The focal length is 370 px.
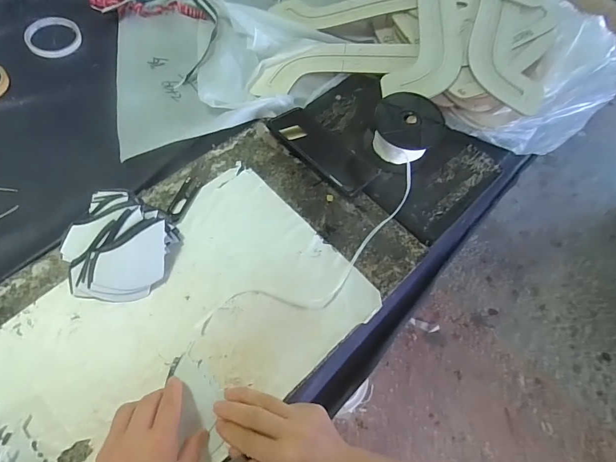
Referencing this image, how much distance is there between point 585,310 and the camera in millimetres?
1509

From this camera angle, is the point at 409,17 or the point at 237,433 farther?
the point at 409,17

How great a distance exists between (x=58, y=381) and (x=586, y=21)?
934 mm

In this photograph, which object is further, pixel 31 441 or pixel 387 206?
pixel 387 206

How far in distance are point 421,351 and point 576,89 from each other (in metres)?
0.852

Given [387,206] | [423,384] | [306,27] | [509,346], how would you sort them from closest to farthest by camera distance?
[387,206]
[306,27]
[423,384]
[509,346]

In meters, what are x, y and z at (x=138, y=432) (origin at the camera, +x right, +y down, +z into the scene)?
(-0.136, 0.161, 0.288)

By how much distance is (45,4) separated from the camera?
2.017 ft

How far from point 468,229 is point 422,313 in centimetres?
64.2

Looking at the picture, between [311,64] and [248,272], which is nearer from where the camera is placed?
[248,272]

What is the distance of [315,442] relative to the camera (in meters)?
0.333

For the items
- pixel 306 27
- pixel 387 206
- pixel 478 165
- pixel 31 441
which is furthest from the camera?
pixel 306 27

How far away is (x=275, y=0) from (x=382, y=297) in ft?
1.999

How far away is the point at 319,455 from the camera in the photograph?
33.3 cm

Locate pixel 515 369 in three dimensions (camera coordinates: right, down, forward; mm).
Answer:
(674, 453, 1288)

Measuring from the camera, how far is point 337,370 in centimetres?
52.9

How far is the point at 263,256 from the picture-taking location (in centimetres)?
44.9

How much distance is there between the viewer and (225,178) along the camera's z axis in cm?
49.3

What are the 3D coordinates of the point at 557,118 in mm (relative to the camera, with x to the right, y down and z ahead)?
(413, -187, 662)

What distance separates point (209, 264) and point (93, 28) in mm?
491

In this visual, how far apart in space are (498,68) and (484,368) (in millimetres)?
1002

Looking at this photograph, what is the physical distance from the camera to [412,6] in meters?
0.651

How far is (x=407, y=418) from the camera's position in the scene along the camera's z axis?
1124 mm
